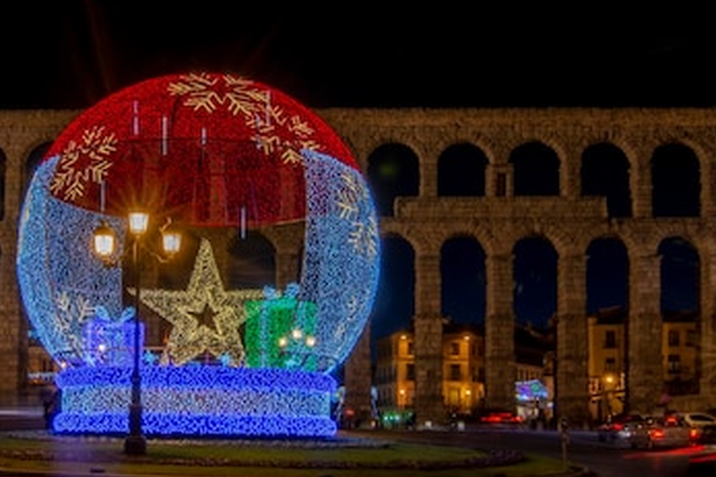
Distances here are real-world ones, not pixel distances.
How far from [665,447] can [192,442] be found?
51.8 feet

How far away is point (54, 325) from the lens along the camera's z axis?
2966cm

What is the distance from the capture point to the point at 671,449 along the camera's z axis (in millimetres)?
37814

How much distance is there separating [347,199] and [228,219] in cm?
569

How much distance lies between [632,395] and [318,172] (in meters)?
33.9

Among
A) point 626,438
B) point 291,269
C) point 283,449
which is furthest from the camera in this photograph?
point 291,269

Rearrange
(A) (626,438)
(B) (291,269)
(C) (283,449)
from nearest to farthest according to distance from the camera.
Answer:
(C) (283,449) < (A) (626,438) < (B) (291,269)

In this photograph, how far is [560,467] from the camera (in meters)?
25.3

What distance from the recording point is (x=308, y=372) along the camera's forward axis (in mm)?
30471

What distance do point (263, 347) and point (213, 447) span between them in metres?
4.57

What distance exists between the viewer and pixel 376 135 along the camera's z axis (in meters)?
62.1

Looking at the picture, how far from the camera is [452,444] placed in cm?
3365

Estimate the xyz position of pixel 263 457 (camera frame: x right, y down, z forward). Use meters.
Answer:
(-1.69, 3.89, 23.95)

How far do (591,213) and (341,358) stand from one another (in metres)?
33.5

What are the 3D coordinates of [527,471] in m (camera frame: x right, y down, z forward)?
(2.91, 4.03, 23.75)

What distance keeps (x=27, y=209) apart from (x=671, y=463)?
1539 cm

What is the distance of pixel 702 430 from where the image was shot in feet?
124

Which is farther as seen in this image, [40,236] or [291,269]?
[291,269]

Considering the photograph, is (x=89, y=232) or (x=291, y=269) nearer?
(x=89, y=232)

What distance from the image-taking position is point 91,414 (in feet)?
101

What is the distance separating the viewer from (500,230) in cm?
6163

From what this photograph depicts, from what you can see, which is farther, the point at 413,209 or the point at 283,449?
the point at 413,209

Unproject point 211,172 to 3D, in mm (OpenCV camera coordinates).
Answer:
(-3543, -1594, 32215)
